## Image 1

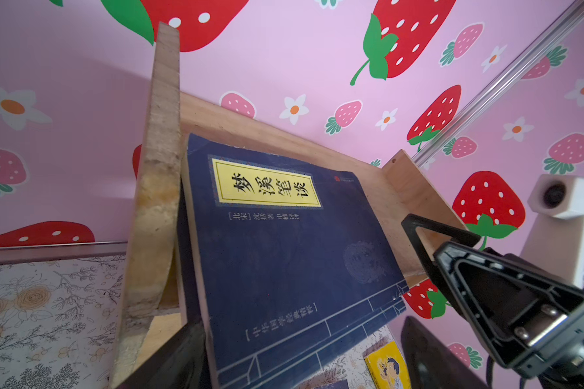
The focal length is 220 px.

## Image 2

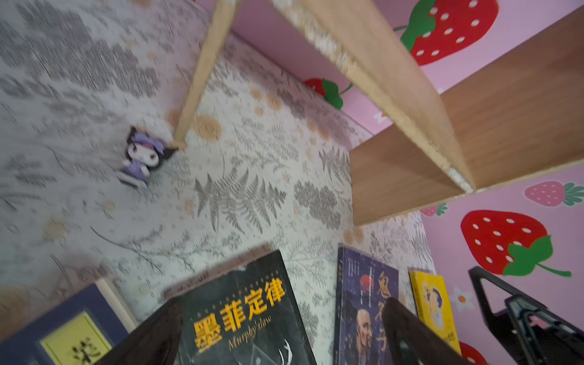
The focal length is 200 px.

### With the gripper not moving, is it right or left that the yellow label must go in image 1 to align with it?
Right

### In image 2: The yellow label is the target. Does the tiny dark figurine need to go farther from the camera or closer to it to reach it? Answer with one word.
Closer

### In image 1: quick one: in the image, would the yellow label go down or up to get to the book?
Down

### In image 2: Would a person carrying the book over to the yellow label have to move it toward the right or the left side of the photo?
Left

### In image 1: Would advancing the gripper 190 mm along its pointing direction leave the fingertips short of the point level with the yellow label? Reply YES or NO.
NO

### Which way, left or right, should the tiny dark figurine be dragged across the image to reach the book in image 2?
Right

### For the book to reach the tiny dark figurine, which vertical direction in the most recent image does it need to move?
Up

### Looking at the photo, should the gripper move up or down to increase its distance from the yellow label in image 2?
Up

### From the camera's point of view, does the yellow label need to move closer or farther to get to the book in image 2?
Farther

